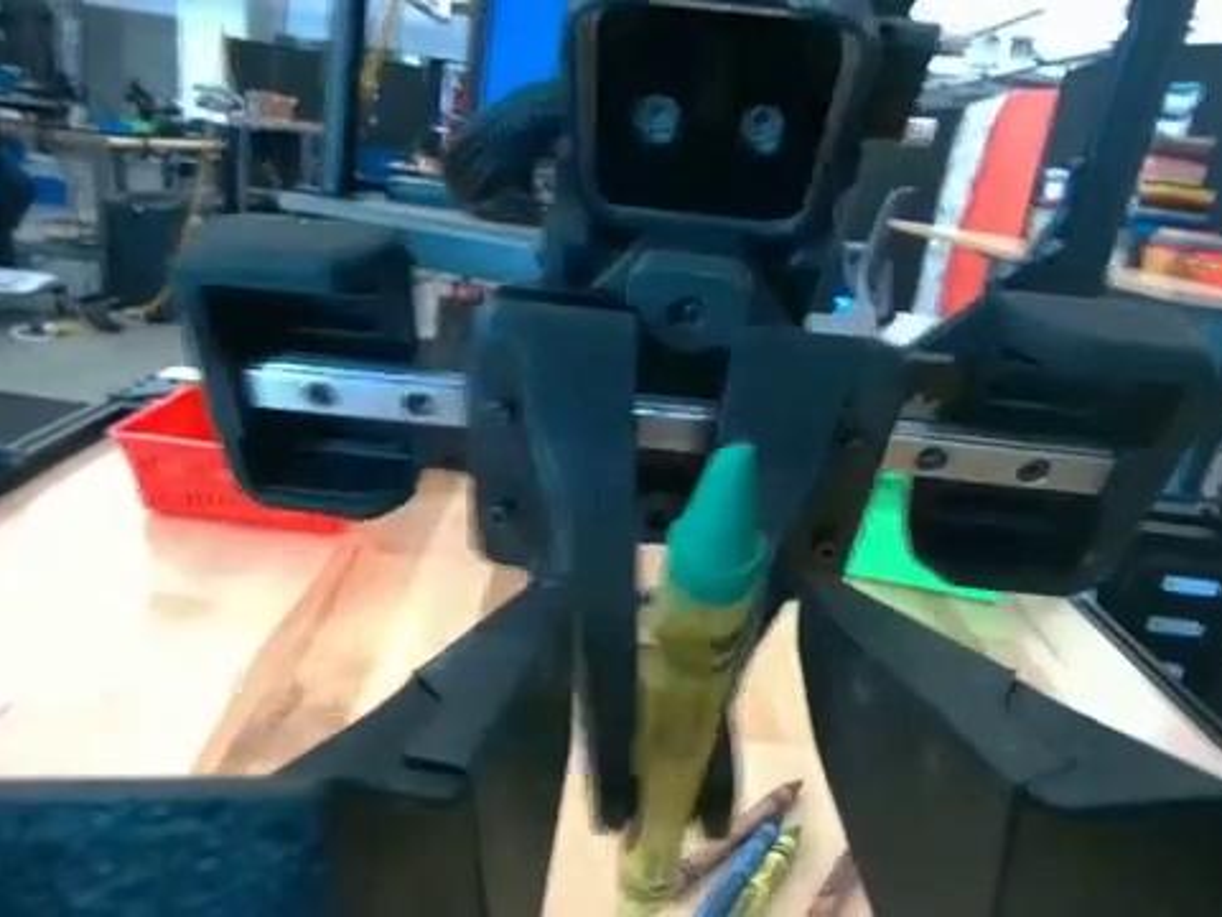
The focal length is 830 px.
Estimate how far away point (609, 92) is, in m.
0.143
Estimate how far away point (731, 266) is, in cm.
15.8
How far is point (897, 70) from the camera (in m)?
0.134
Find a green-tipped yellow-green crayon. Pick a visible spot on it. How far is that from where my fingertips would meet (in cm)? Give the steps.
Where the fingertips would meet: pixel (692, 610), depth ≈ 11.0 cm
Green-tipped yellow-green crayon: pixel (696, 615), depth ≈ 10.8 cm
Ahead = object depth - fingertip depth = 10.8 - 11.0 = -0.2 cm
Right of the fingertips ≈ 0.0 cm
Down from the fingertips ≈ 0.0 cm
Straight-line distance = √(ahead² + right² + down²) = √((-0.2)² + 0.0² + 0.0²) = 0.2 cm
